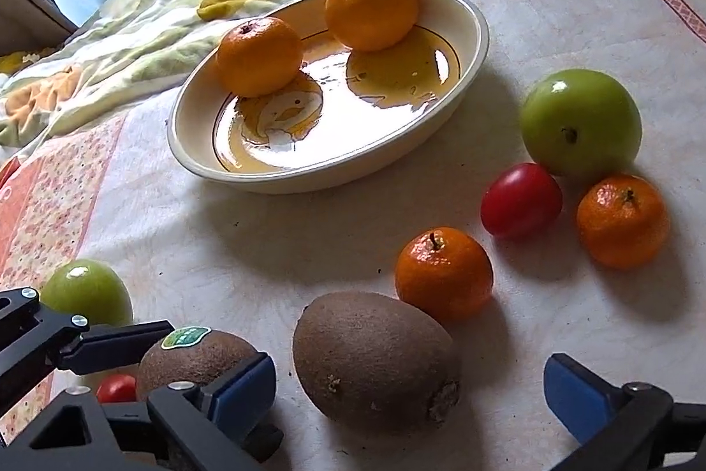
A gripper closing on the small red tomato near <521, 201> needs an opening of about four centimetres.
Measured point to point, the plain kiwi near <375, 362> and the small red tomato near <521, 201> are nine centimetres apart.
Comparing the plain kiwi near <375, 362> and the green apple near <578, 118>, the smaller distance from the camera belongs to the plain kiwi.
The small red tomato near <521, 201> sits nineteen centimetres from the camera.
